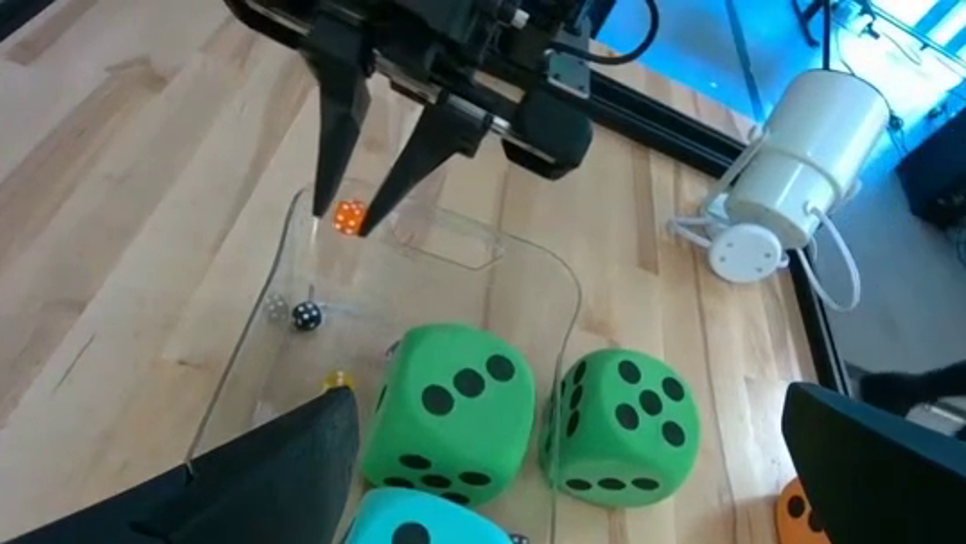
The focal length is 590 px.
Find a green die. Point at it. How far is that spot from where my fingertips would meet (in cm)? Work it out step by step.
Where the fingertips would meet: at (586, 423), depth ≈ 10.9 cm
Green die: at (446, 447), depth ≈ 28.8 cm
Forward = object depth - fingertip depth = 28.8 - 10.9 = 17.9 cm
Right of the fingertips ≈ -5.1 cm
Down from the fingertips ≈ 4.2 cm
Straight-line distance = √(forward² + right² + down²) = √(17.9² + (-5.1)² + 4.2²) = 19.1 cm
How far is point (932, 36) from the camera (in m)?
4.040
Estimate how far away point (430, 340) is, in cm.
31.4
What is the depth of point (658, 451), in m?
0.345
